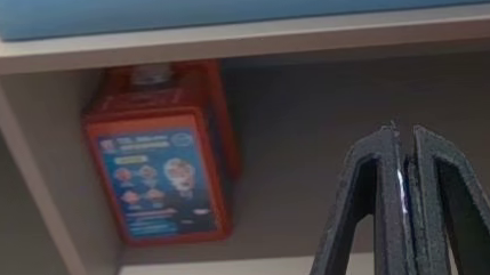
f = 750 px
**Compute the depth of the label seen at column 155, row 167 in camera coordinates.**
Approx. 856 millimeters.

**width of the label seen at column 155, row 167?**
Approx. 117 millimeters.

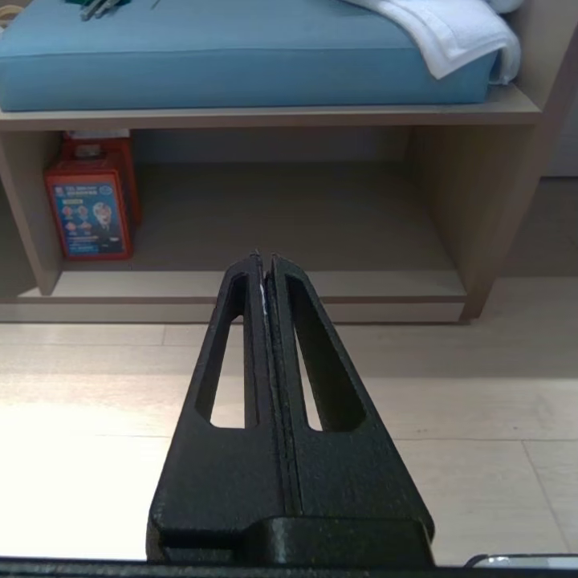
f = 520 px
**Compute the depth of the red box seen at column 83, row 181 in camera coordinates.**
Approx. 938 millimeters.

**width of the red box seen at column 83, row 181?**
Approx. 139 millimeters.

